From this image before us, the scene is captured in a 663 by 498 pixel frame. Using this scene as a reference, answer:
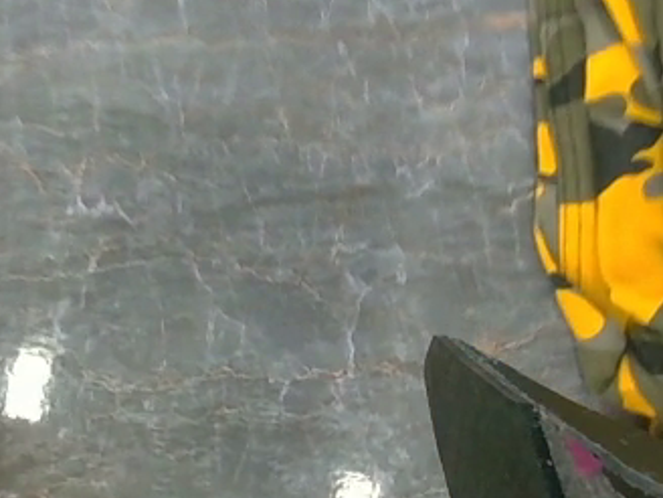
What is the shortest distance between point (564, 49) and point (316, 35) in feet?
0.406

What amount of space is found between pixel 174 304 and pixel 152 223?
4.3 centimetres

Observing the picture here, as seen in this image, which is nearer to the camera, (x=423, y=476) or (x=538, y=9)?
(x=423, y=476)

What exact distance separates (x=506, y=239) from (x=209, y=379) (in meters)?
0.162

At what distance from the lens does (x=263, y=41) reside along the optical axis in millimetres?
414

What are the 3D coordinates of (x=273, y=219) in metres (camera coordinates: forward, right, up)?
(0.401, -0.030, 0.015)

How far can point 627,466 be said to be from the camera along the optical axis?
90 mm

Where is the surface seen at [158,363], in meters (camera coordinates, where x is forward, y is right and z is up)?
(0.389, -0.087, -0.057)

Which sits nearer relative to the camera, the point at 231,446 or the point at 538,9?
the point at 231,446

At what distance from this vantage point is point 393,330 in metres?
0.396

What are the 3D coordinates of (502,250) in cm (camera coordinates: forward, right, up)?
(40.3, 8.2, -0.1)

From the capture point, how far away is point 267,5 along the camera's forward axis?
41.7 centimetres

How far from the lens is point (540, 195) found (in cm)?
40.3

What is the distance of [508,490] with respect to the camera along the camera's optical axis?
0.114m

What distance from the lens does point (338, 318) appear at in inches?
15.57

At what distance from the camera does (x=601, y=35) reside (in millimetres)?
405

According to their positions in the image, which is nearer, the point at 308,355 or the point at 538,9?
the point at 308,355

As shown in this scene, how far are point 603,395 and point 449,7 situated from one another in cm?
20.5

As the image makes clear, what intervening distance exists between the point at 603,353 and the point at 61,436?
0.858 feet

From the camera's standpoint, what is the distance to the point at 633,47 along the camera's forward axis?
0.400 m

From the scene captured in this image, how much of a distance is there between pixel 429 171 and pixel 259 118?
9.0cm
